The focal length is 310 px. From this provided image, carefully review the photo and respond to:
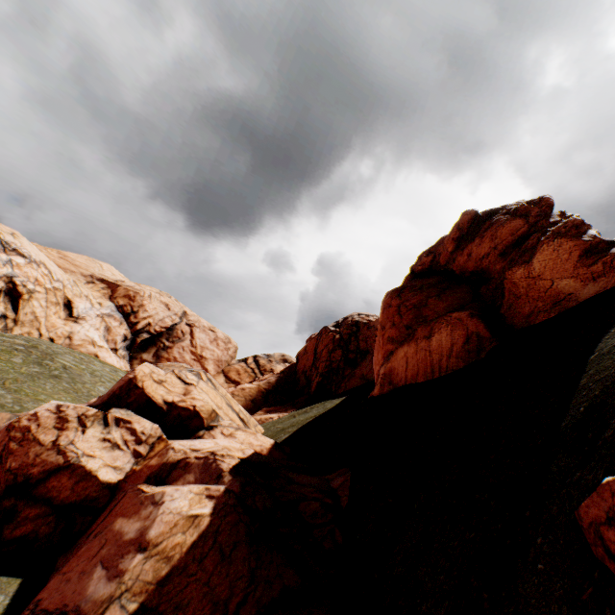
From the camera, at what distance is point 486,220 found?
15555 millimetres

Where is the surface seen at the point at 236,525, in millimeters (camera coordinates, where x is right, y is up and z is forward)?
(-1771, -5458, 7711)

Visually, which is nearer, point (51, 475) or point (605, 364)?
point (605, 364)

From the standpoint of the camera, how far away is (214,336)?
66.3 m

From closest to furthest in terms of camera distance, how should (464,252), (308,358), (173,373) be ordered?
(464,252) → (173,373) → (308,358)

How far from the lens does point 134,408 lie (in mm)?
15070

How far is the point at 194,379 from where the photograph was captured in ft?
63.1

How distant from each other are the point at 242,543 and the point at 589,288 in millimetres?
12511

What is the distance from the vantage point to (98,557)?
741 centimetres

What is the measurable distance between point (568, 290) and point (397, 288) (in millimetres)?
8098

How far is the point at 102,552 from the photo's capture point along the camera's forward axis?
7527mm

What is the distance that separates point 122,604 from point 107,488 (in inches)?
225

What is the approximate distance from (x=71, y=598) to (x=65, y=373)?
27.2 metres

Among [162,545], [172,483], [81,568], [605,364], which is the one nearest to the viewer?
[605,364]

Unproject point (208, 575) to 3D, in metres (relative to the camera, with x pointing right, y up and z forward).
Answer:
(-2.15, -5.80, 6.66)

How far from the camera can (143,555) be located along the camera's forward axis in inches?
267

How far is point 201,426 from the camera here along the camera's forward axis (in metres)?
16.2

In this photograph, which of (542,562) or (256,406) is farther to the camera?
(256,406)

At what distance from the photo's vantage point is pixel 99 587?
6426 millimetres

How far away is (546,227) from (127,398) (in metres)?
20.5

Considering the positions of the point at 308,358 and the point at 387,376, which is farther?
the point at 308,358

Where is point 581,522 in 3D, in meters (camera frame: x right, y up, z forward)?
(3.30, -2.59, 3.70)

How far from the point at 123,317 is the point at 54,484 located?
1852 inches
